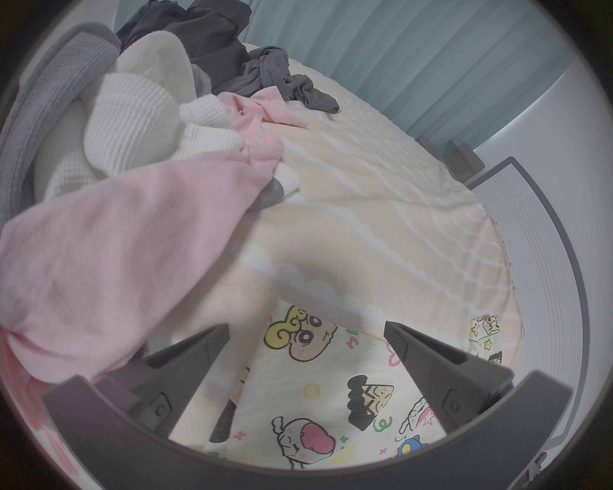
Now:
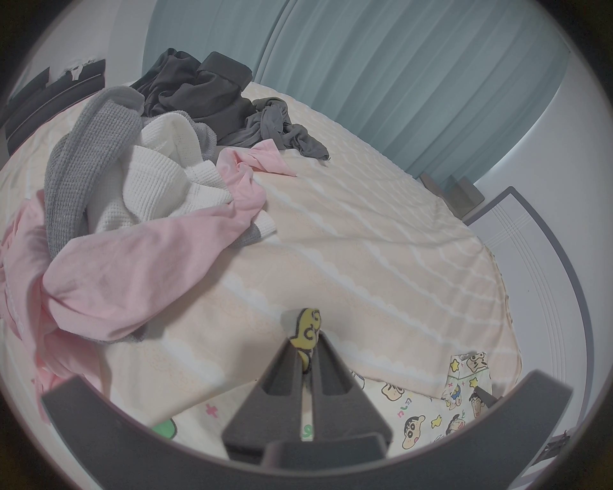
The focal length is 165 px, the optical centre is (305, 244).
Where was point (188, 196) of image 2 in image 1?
[182, 142]
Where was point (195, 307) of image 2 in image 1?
[209, 300]
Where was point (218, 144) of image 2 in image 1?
[213, 90]
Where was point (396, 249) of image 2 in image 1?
[417, 211]
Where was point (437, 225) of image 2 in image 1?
[444, 188]
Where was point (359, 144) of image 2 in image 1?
[360, 102]
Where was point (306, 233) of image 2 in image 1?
[332, 190]
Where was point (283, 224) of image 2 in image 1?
[306, 181]
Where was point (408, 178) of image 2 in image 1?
[411, 140]
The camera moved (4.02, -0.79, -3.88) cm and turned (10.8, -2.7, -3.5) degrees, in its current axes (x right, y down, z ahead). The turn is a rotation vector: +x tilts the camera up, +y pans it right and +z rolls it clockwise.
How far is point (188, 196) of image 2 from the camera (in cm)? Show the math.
In image 1: (182, 142)
Lens distortion: too large to triangulate
Estimated depth ~ 13.0 cm
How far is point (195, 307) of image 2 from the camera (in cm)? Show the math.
In image 1: (209, 300)
Lens distortion: too large to triangulate
Estimated depth ~ 12.4 cm
